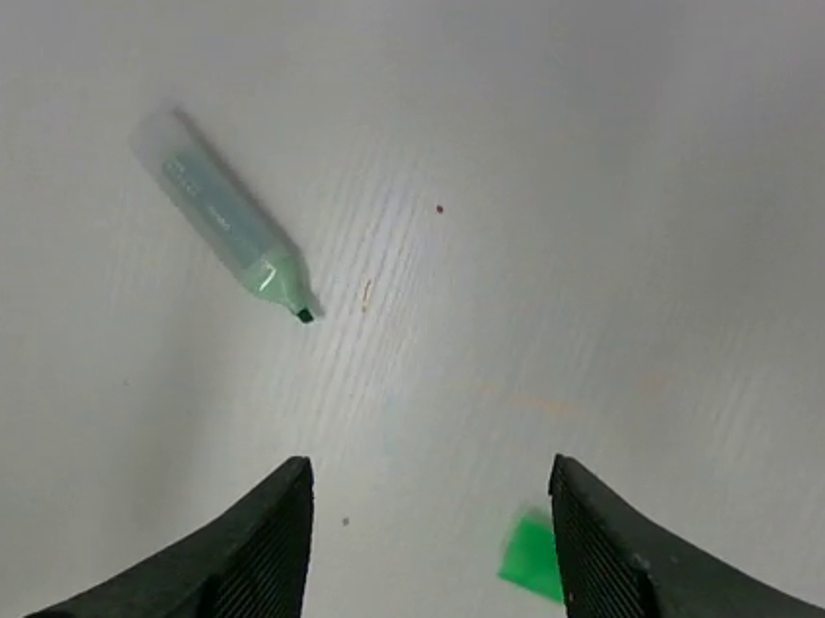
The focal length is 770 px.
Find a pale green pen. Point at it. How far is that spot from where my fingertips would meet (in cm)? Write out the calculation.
Where the fingertips would meet: at (429, 472), depth ≈ 14.9 cm
Pale green pen: at (258, 254), depth ≈ 30.1 cm
Ahead = object depth − fingertip depth = 30.1 − 14.9 = 15.2 cm
Right of the fingertips ≈ -6.9 cm
Down from the fingertips ≈ -6.4 cm
Distance = √(ahead² + right² + down²) = √(15.2² + (-6.9)² + (-6.4)²) = 17.9 cm
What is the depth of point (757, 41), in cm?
25.6
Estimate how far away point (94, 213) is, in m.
0.326
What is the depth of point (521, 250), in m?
0.288
